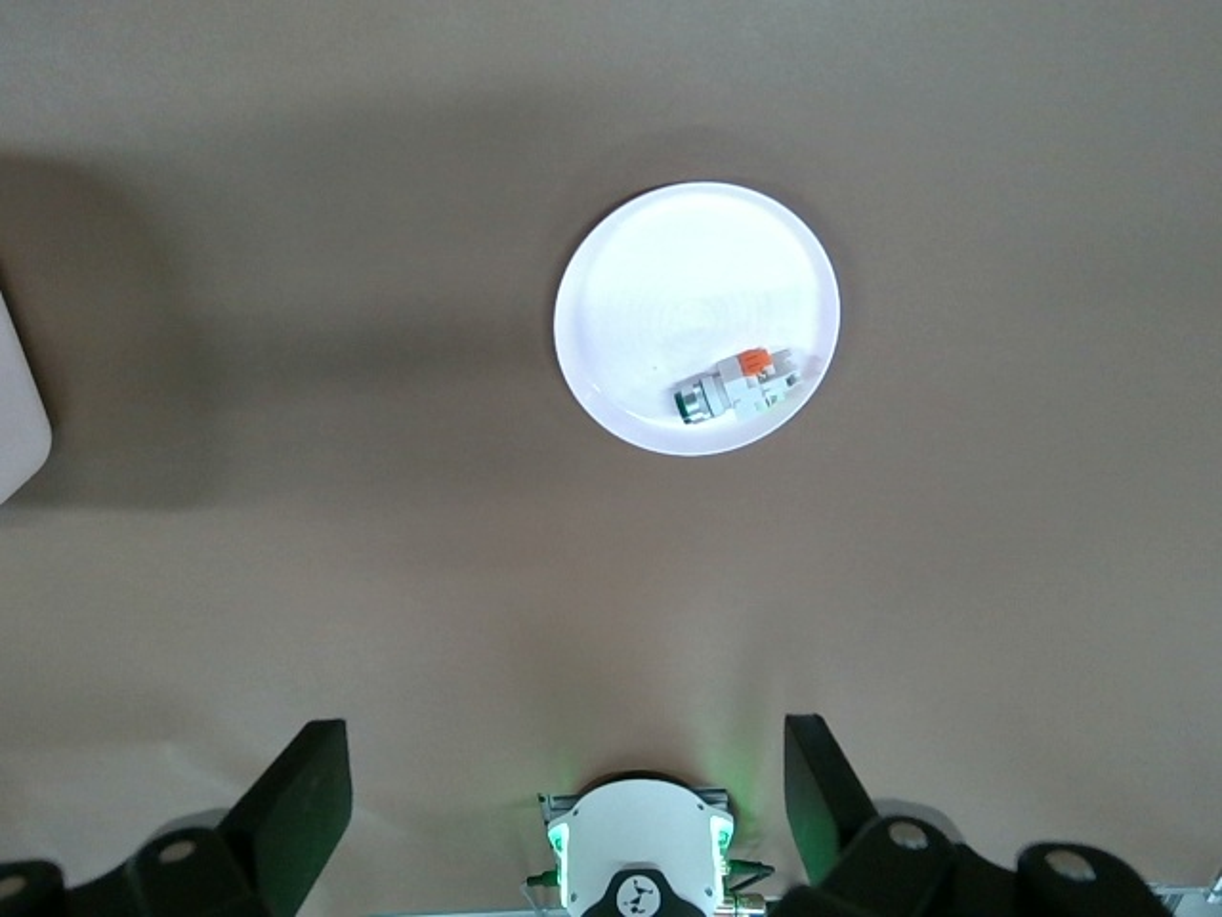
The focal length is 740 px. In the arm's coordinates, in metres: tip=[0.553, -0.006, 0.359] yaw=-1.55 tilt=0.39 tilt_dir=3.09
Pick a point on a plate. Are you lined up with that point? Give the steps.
Plate: pixel (701, 272)
Where the gripper would land: (609, 284)
Gap right in the picture ≈ 0.059 m
Gap up in the picture ≈ 0.008 m
Picture right, in the arm's axes = (cos(yaw), sin(yaw)) = (cos(-1.55), sin(-1.55)) = (0.021, -1.000)
Picture up, in the arm's axes = (-sin(yaw), cos(yaw)) = (1.000, 0.021)
Move = gap right × picture right + gap up × picture up = 0.059 × (0.021, -1.000) + 0.008 × (1.000, 0.021) = (0.009, -0.059) m
New position = tip + move = (0.553, -0.006) + (0.009, -0.059) = (0.562, -0.065) m
Distance to move = √(0.009² + (-0.059)²) = 0.060 m
Lined up (within 0.02 m)? 0.060 ≥ 0.02, so no
